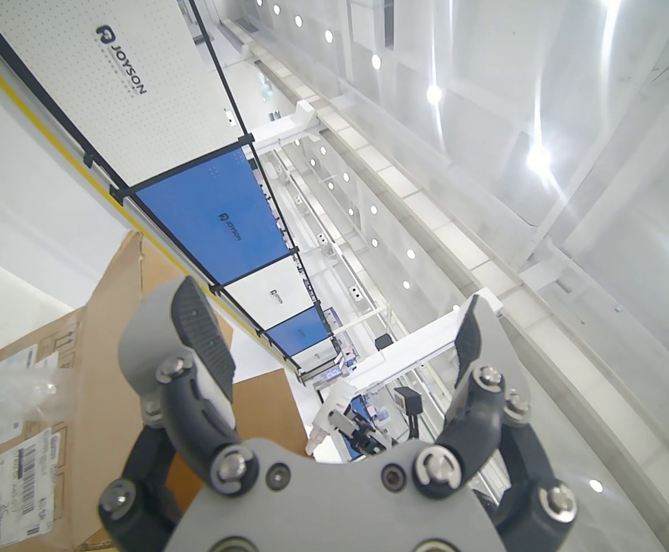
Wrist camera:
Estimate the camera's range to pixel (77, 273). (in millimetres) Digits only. 1396
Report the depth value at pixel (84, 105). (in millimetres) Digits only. 1660
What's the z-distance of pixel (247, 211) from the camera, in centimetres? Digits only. 279.3
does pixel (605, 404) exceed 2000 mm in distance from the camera yes
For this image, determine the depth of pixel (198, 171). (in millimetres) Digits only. 2295
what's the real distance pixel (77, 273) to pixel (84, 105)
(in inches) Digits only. 44.4
